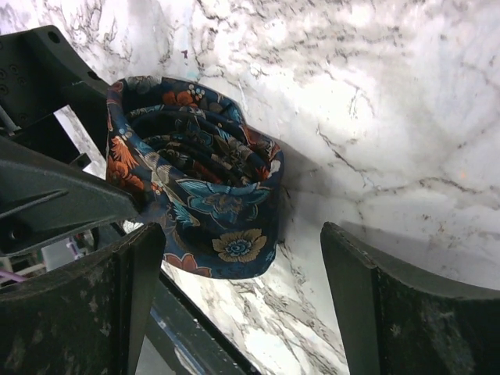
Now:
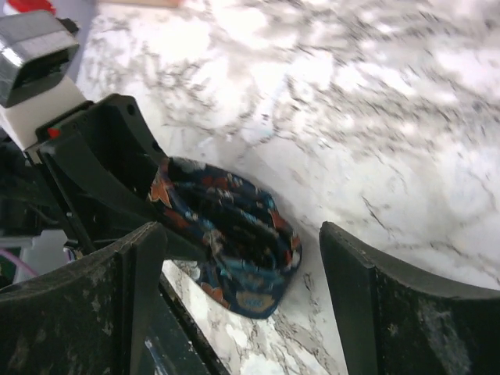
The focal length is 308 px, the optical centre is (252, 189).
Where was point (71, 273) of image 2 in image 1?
on the gripper
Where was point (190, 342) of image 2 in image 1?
[195, 320]
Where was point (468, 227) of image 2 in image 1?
[470, 149]
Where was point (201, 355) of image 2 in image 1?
[208, 331]
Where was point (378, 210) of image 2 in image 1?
[343, 148]
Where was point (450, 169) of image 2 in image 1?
[431, 65]
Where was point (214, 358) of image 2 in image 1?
[220, 333]
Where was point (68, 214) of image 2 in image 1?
out of view
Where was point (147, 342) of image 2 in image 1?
[160, 323]
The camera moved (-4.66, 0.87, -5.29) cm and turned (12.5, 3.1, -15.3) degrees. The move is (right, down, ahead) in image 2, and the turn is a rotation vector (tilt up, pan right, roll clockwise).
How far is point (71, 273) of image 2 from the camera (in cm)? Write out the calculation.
Same point in image 1: it moves with the camera, so can't triangulate
Depth by eye ≈ 8.5 cm
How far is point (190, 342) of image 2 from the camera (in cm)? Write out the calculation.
Same point in image 1: (195, 320)
Lens distortion: small
Without the rotation = (195, 320) rotated by (-12.5, -3.1, 15.3) degrees = (122, 385)
Shift in x = 122 − 190 = -68 px
Pixels from centre = 122 − 252 = -130 px
Depth = (focal length × move right − pixels from centre × move ahead) / shift = (308 × (-4.66) − (-130) × (-5.29)) / (-68) = (-1435.28 − 687.7) / (-68) = -2122.98 / (-68) = 31.2 cm
